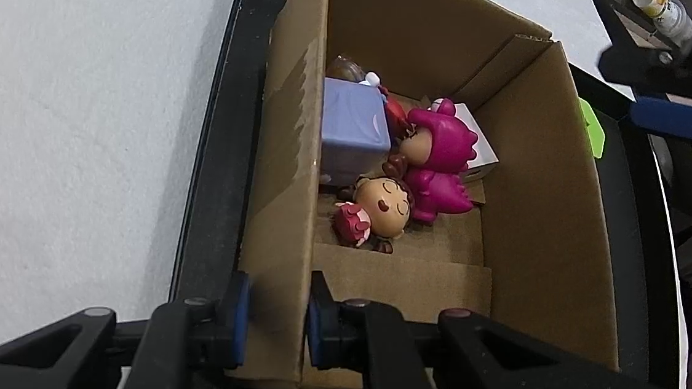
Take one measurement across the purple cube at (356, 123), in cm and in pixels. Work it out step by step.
Physical span ≈ 4.5 cm
Edges: (356, 179), (357, 83)
Span in the image = √((357 - 356)² + (179 - 83)²) = 96 px
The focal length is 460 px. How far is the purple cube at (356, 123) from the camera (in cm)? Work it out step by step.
Distance = focal length × physical span / span in the image = 460 × 4.5 / 96 = 21.6 cm
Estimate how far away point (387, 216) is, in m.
0.211
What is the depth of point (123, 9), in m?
0.256
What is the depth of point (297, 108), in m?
0.161
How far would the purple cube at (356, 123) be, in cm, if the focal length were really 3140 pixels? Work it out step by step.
Distance = focal length × physical span / span in the image = 3140 × 4.5 / 96 = 147.2 cm
